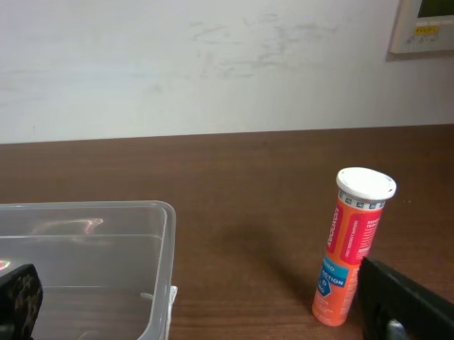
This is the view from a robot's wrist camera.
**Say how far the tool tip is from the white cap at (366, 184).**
15.0 centimeters.

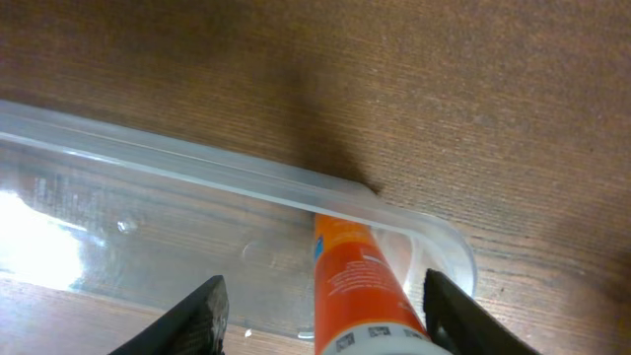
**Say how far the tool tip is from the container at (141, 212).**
15.0 centimeters.

